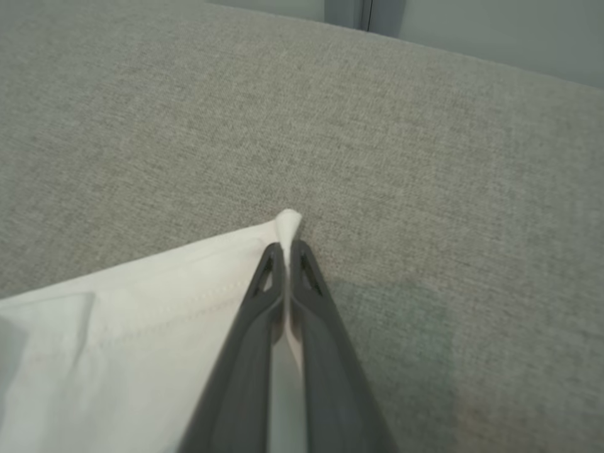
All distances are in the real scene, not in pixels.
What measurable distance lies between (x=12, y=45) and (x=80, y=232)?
0.12 metres

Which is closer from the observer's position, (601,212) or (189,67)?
(601,212)

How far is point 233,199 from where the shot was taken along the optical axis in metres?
0.11

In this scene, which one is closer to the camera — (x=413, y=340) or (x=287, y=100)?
(x=413, y=340)

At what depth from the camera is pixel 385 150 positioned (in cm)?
11.6

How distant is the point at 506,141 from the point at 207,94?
0.380ft

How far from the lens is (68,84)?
12.7cm

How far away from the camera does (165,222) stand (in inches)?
4.15

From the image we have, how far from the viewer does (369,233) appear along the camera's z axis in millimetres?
106

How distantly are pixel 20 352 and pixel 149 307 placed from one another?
0.133ft

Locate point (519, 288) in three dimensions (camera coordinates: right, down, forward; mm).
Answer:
(67, 19, 100)

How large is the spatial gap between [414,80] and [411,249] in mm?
72

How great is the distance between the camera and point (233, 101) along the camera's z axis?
0.406 feet

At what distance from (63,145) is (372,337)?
136mm

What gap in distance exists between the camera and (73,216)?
0.347ft

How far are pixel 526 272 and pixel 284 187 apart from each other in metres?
0.08

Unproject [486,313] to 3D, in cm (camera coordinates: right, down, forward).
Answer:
(5.5, 2.6, 9.8)

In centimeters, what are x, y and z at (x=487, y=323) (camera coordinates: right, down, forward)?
(5.5, 2.9, 9.7)

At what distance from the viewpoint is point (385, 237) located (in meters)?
0.10

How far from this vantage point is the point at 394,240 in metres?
0.10

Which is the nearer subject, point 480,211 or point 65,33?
point 480,211
